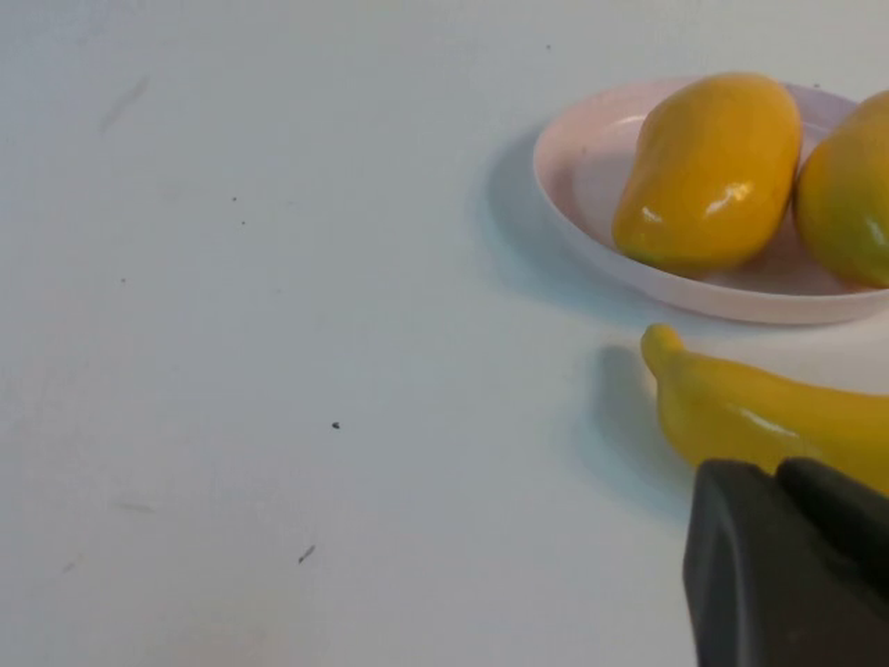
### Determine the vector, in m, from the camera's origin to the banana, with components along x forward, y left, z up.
(0.247, -0.083, -0.019)

